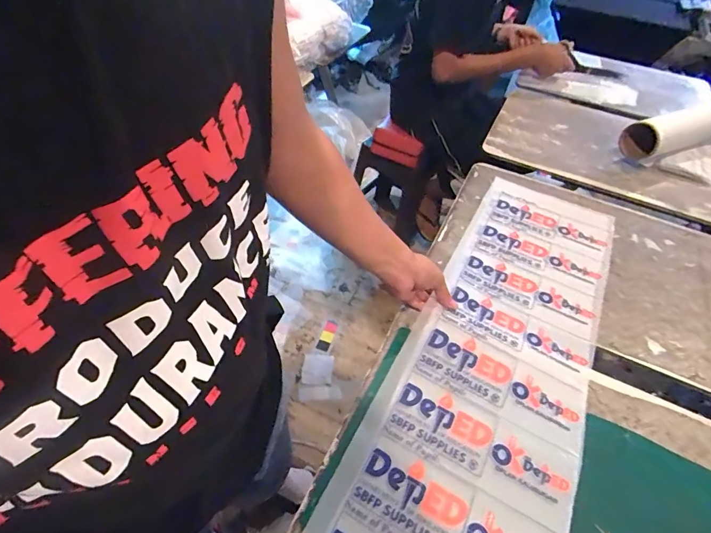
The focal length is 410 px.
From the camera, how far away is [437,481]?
492mm

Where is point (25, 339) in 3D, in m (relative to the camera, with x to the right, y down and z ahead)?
(-0.146, 0.032, 0.171)

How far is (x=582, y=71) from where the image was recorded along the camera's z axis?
134.5 cm

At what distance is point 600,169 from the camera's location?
1017 mm

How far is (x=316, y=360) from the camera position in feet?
4.827

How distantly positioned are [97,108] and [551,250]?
79.0cm

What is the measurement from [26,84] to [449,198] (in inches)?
63.01

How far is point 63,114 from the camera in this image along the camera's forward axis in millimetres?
152

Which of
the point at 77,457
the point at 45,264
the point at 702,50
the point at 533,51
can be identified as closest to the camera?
the point at 45,264

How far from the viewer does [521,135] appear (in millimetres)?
1092

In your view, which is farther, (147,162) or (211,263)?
(211,263)

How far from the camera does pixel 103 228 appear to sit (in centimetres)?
18.3

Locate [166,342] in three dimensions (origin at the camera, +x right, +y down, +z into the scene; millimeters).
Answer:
(-115, 46, 240)

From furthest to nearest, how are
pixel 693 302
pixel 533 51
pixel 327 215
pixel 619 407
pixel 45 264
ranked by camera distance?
pixel 533 51 > pixel 693 302 > pixel 619 407 > pixel 327 215 > pixel 45 264

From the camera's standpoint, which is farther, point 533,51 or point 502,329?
point 533,51

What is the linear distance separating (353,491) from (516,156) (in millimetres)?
826

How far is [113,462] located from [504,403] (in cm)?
48.0

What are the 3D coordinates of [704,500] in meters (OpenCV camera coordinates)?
(0.412, 0.278, 0.519)

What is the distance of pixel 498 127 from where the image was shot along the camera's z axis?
1.101m

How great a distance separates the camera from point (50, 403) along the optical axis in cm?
18.2

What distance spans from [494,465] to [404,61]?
139.7 centimetres

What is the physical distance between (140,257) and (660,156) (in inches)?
45.64

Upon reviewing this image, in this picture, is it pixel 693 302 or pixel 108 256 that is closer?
pixel 108 256
